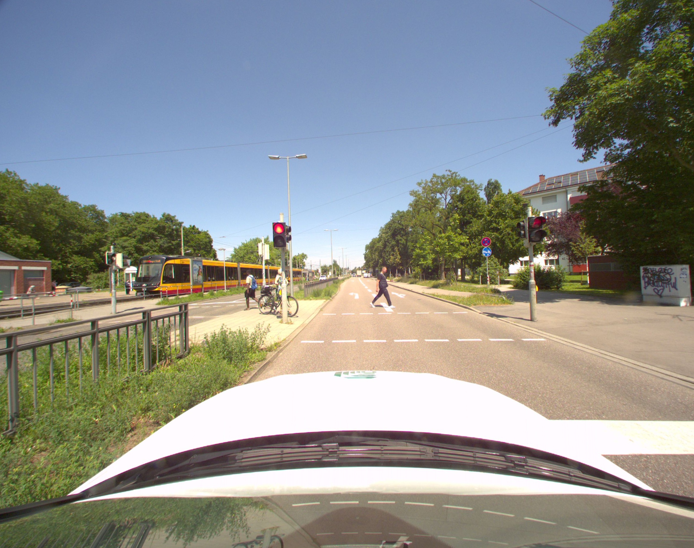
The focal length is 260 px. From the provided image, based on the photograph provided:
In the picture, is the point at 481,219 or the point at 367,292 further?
the point at 481,219

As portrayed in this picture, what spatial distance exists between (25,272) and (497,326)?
35.8 meters

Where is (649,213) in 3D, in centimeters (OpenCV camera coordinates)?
(1207, -238, 1052)

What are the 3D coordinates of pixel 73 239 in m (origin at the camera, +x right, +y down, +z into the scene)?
(-64.27, -7.40, 59.87)

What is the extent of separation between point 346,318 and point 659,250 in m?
14.1

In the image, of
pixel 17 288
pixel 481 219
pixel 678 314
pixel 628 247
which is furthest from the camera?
pixel 481 219

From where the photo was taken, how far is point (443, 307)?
11.1 meters

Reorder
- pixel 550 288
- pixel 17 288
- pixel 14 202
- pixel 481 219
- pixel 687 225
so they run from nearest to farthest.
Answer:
pixel 687 225 → pixel 550 288 → pixel 17 288 → pixel 481 219 → pixel 14 202

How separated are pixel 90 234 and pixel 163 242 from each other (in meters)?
29.3

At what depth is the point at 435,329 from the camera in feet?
22.9

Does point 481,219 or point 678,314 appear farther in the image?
point 481,219

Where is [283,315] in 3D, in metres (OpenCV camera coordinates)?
(-2.09, 1.31, 7.90)

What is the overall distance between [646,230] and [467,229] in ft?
85.4

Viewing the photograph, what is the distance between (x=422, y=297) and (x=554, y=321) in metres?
8.43

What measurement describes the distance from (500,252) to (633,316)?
2394 centimetres

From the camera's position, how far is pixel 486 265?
1059 inches

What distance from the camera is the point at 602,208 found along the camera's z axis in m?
12.4

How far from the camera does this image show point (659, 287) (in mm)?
9321

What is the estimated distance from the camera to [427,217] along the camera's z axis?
3268 centimetres

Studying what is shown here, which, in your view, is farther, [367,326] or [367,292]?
[367,292]

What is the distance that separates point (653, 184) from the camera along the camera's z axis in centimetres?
1156

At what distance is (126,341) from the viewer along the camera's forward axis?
3.73 metres

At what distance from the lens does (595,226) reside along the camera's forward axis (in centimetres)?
1323
